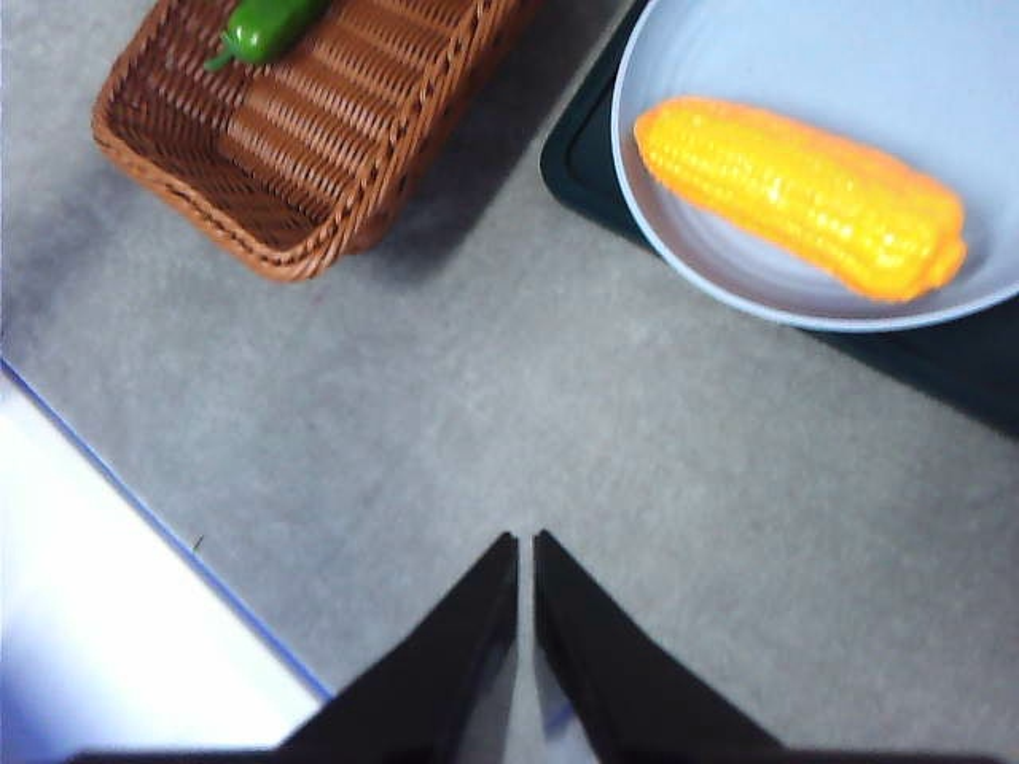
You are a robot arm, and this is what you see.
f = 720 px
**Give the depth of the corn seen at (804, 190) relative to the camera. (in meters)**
roughly 0.263 meters

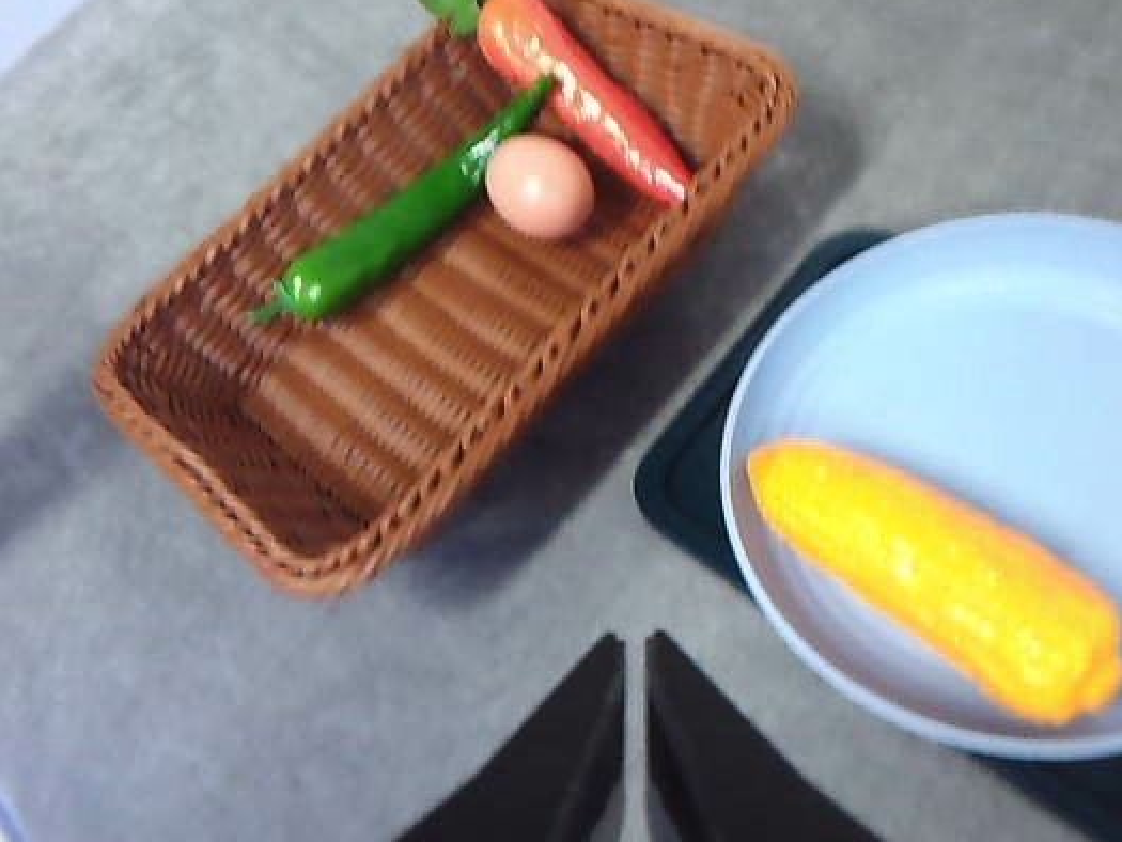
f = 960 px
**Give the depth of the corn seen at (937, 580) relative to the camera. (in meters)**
roughly 0.301 meters

